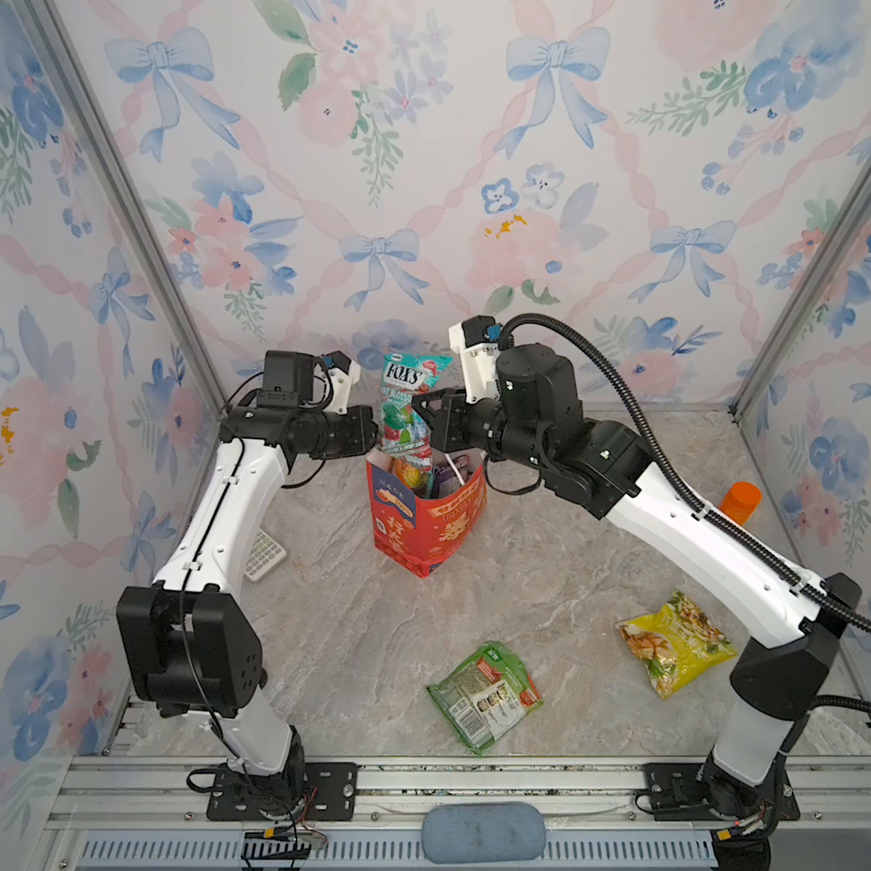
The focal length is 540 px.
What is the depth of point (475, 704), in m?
0.819
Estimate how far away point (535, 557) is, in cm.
99.6
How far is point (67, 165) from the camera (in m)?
0.774
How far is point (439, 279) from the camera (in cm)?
103.2
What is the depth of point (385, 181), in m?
0.897
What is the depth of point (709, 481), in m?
1.108
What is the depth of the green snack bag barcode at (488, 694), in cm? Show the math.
True span ≈ 11.6 cm
Opposite edges: (464, 662), (512, 725)
Apparent span = √((512 − 464)² + (725 − 662)²) = 79 px
Distance from the camera = focal length × true span ÷ apparent span = 540 × 11.6 ÷ 79 = 79.3 cm
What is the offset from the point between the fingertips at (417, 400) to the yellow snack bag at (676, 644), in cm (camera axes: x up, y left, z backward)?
-36.4, -39.6, -17.8
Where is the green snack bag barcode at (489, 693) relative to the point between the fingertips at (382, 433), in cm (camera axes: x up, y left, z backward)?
-39.8, -16.4, 1.0
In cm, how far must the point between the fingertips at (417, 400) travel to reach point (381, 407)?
7.8
